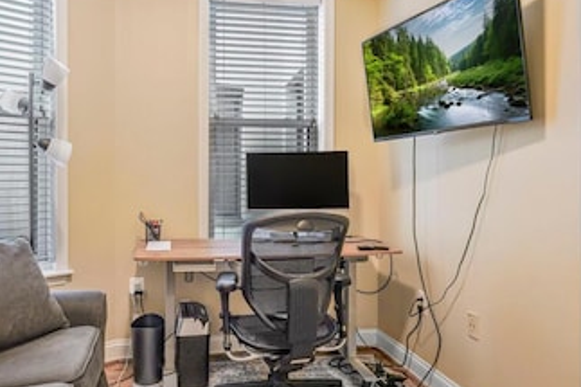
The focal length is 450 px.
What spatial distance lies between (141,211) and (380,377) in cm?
175

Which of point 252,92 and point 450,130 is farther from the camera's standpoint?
point 252,92

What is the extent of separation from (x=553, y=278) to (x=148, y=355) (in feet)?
6.50

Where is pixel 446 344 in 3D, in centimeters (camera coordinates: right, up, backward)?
(79, -78, -247)

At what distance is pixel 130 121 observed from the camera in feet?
9.21

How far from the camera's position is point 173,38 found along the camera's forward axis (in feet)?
9.39

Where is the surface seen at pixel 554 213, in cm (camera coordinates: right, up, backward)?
(98, -7, -182)

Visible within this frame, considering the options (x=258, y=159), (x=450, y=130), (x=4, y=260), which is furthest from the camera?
(x=258, y=159)

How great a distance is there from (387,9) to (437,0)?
0.64 metres

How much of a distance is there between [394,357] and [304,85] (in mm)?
1910

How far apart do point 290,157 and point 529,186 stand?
1372mm

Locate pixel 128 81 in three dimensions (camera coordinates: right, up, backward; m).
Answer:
(-1.06, 0.72, -2.80)

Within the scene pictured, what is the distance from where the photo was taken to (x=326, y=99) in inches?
124

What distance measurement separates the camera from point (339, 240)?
6.77 ft

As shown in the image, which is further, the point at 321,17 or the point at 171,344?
the point at 321,17

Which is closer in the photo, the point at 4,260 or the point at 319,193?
the point at 4,260

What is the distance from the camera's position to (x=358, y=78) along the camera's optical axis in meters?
3.20

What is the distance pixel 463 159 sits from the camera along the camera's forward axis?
235 cm

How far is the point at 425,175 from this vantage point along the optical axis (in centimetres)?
267

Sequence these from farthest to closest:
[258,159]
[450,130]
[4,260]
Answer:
[258,159] > [450,130] > [4,260]

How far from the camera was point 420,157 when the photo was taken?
8.94ft

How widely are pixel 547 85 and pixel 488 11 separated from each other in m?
0.37

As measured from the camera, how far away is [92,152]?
105 inches
